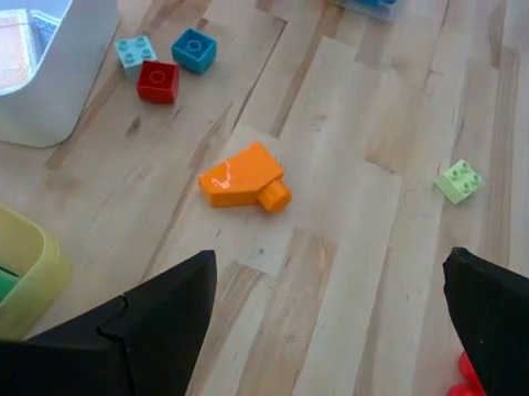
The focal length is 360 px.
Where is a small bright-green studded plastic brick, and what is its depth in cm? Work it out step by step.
Location: (460, 182)
Edge pixels: (444, 194), (472, 171)
Size in the image = sqrt((472 - 444)**2 + (194 - 171)**2) = 36 px
Physical size ~ 3.5 cm
Depth = focal length * physical size / size in the image = 360 * 3.5 / 36 = 35.0 cm
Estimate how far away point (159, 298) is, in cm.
7.3
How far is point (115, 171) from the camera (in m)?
0.310
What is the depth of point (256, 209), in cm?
32.0
